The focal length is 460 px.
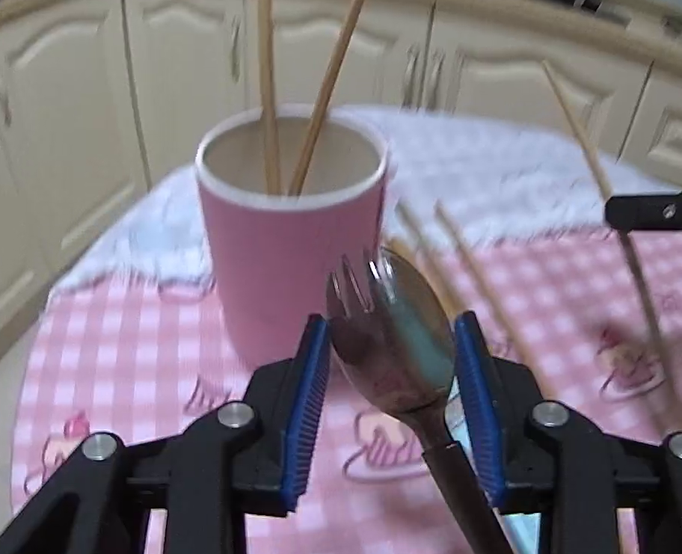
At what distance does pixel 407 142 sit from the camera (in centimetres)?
39.9

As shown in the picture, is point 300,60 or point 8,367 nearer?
point 300,60

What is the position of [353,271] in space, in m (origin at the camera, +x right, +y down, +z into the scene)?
(0.004, -0.002, 0.136)

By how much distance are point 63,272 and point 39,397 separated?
1.10 metres

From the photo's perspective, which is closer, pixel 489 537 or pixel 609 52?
pixel 489 537

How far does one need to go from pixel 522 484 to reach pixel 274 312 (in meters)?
0.14

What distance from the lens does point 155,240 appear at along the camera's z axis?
29.6cm

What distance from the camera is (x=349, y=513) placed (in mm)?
182

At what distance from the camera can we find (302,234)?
165 millimetres

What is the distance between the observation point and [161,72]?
1043mm

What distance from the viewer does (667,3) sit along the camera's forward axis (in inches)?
33.72

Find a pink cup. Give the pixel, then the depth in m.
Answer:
[290, 226], 0.162 m

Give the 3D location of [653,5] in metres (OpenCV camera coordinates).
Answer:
(0.853, -0.723, 0.880)

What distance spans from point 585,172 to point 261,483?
413mm

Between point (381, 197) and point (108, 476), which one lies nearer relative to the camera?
point (108, 476)

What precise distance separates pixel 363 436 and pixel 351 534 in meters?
0.05

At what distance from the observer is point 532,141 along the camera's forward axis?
41.6 centimetres

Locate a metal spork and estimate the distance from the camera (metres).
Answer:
(393, 333), 0.123 metres

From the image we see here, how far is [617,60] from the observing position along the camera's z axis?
61.5 centimetres
